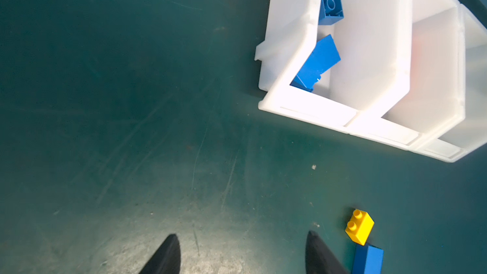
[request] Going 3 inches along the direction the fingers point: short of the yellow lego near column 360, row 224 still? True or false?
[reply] True.
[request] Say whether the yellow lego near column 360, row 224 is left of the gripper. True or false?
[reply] False.
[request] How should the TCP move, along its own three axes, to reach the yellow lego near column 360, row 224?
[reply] Right 5.6 inches, down 5.7 inches, forward 4.4 inches.
